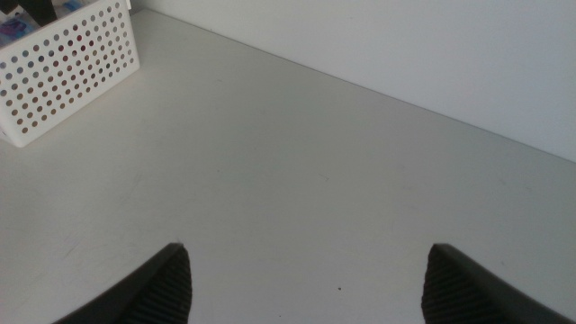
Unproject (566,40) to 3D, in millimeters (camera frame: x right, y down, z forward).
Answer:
(330, -143, 483)

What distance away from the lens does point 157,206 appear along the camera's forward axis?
51.8 cm

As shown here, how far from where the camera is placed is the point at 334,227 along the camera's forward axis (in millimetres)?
496

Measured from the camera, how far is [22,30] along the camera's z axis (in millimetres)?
532

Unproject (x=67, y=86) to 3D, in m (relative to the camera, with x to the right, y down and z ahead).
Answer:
(-0.326, -0.110, 0.607)

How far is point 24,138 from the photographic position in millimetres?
579

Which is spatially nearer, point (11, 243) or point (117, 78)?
point (11, 243)

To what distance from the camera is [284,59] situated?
0.749m

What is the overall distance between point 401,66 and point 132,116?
42.5cm

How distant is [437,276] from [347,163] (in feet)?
1.517

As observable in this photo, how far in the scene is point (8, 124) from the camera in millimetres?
545

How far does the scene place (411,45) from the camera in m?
0.598

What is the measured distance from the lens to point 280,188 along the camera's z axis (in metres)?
0.539

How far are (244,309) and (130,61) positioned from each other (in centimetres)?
48.2

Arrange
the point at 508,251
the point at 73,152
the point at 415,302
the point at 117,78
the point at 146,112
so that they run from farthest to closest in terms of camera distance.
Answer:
the point at 117,78, the point at 146,112, the point at 73,152, the point at 508,251, the point at 415,302

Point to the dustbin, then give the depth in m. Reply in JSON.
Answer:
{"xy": [67, 67], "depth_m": 0.592}

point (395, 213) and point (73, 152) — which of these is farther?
point (73, 152)

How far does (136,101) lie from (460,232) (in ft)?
1.705
